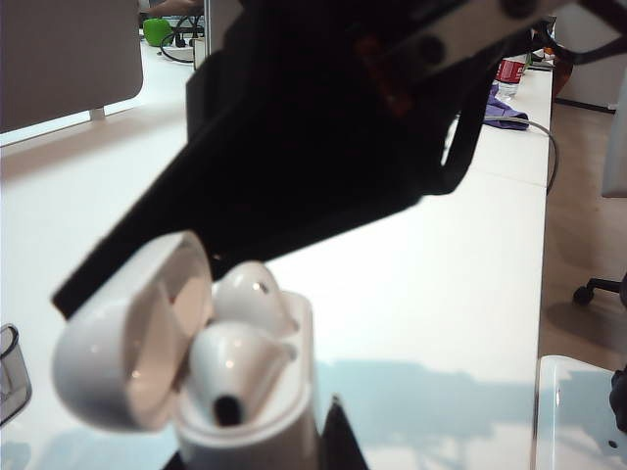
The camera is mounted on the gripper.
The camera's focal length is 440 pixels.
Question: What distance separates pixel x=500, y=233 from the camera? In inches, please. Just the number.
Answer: 21.6

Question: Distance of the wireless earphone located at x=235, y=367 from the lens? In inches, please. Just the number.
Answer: 2.5

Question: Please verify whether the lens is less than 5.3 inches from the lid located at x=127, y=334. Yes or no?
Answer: Yes.

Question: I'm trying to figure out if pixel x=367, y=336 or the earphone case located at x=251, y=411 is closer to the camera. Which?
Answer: earphone case located at x=251, y=411

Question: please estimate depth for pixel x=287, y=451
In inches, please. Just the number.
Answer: 2.5

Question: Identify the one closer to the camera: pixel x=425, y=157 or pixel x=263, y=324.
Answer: pixel x=263, y=324

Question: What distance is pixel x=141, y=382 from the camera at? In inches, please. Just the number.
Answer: 2.5

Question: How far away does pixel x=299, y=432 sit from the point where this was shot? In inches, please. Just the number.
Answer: 2.6

